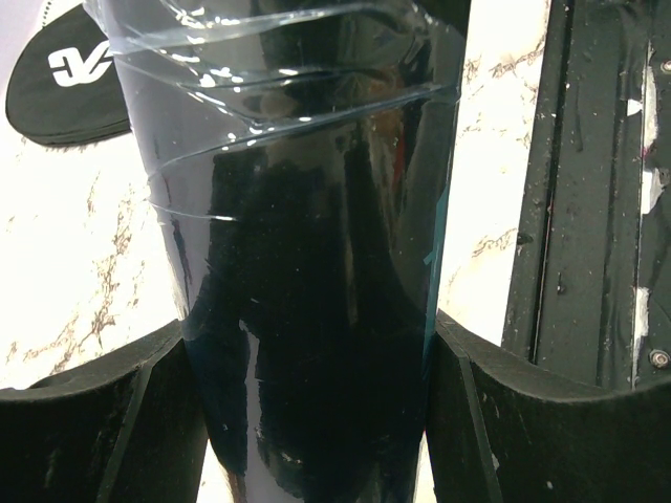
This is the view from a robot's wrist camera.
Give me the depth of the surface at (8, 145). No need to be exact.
The surface at (8, 145) appears at a camera distance of 22 in.
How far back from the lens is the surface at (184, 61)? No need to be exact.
Relative to the camera, the surface at (184, 61) sits at a depth of 3 in.
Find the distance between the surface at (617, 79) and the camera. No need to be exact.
Along the camera's viewing axis, the surface at (617, 79) is 14 in out.
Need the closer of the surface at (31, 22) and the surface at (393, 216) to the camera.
Comparing the surface at (31, 22) with the surface at (393, 216), the nearer to the camera is the surface at (393, 216).
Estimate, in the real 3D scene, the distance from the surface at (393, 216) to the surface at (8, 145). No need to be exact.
The vector from the surface at (393, 216) to the surface at (8, 145) has a length of 27 in.
